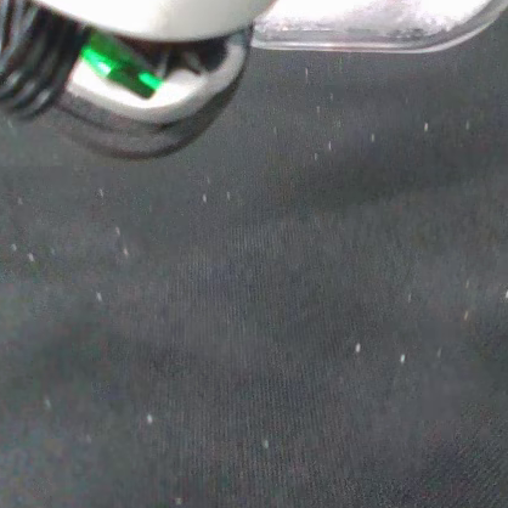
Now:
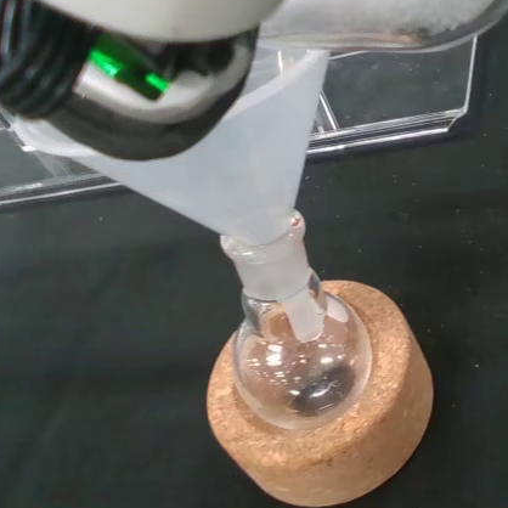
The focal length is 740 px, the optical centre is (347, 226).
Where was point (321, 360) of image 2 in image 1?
out of view
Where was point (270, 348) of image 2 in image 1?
out of view
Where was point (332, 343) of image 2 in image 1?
out of view
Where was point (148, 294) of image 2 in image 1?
out of view
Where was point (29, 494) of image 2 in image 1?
out of view
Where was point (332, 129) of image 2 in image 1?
out of view
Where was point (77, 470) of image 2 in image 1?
out of view
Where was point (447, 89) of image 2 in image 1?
out of view
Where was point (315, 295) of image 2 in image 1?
out of view
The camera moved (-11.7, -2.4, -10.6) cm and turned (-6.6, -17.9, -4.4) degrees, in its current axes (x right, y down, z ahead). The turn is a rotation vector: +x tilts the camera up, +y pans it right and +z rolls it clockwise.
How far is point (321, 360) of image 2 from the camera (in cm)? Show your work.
Match in image 1: out of view, so can't triangulate
Depth ≈ 24.4 cm
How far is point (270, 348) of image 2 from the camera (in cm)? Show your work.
Match in image 1: out of view, so can't triangulate
Depth ≈ 24.3 cm
